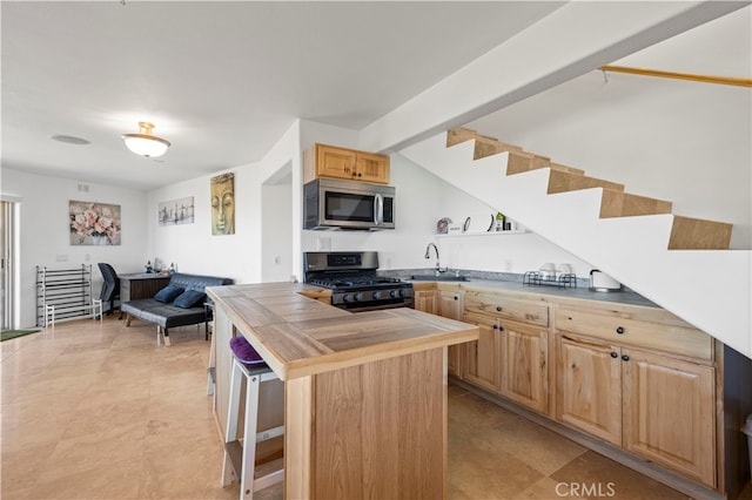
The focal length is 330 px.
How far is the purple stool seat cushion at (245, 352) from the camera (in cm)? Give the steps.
Edges: (233, 336), (258, 365)
Actual size ≈ 17.9 cm
Size in pixels = √((258 − 233)² + (365 − 336)²) = 38 px
Depth = focal length × actual size ÷ size in pixels = 330 × 17.9 ÷ 38 = 155.4 cm
